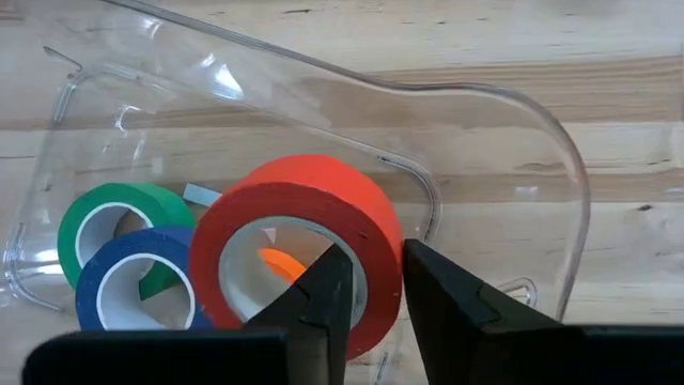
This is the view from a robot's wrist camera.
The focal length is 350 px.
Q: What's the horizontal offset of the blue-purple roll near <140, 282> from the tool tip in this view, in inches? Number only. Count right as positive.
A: -4.5
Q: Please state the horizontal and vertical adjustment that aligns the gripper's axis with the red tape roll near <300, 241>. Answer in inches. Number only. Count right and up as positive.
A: (-1.5, -1.5)
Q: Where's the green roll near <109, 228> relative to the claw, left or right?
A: left
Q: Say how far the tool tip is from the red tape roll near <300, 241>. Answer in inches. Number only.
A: 3.6
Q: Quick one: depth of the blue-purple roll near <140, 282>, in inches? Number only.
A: 6.7
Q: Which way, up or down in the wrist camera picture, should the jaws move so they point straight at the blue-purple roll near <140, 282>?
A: down
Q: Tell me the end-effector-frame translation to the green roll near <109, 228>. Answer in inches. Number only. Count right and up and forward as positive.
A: (-5.6, -1.2, 2.9)
